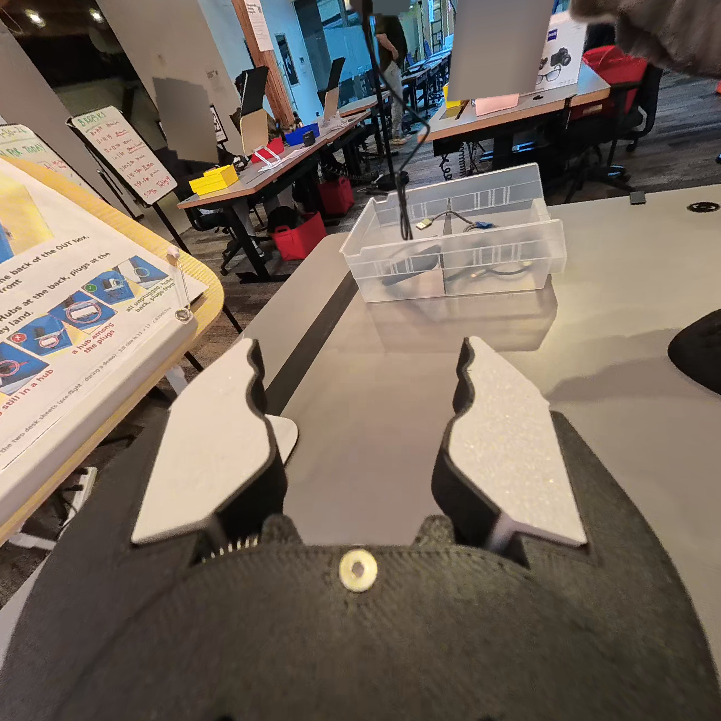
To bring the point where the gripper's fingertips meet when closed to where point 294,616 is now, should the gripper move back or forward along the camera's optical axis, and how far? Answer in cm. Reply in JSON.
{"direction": "back", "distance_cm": 9.8}

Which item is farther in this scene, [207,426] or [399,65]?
[399,65]

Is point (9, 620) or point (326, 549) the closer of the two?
point (326, 549)

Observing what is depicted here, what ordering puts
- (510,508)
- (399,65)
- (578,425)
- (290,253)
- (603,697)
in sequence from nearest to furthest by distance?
(603,697)
(510,508)
(578,425)
(290,253)
(399,65)

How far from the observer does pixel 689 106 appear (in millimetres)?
2867

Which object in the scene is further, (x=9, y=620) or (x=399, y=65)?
(x=399, y=65)

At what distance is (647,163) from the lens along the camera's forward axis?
2.291 meters

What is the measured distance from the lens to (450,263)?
42.5 cm

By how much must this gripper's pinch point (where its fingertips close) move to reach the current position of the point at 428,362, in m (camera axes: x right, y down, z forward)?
(0.086, 0.013, 0.242)

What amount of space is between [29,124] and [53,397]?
779.9cm

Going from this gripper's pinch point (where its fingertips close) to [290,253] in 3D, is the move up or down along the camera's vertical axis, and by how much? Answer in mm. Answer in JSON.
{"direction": "up", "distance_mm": 957}

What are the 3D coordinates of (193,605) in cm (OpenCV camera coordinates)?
(-2.5, 3.7, 4.5)

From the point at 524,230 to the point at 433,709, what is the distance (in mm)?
430

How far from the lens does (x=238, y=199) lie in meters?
2.200

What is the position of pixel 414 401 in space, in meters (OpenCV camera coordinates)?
(0.062, 0.047, 0.348)

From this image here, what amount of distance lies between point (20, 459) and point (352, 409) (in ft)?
0.872

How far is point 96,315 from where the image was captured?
23.4cm

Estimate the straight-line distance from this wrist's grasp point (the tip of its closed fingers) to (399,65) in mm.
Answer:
5168

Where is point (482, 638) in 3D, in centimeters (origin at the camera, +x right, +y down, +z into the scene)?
(1.7, 3.9, 4.2)

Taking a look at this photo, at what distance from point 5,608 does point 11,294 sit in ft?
1.070

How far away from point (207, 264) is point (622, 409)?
3.822 meters

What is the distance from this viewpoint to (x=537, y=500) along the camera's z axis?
6.3cm

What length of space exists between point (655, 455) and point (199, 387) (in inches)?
13.23

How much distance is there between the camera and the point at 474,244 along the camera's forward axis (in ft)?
1.293

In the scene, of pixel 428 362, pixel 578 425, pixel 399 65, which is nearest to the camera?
pixel 578 425

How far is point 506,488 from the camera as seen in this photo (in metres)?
0.065

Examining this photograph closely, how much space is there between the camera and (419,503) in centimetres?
26.9
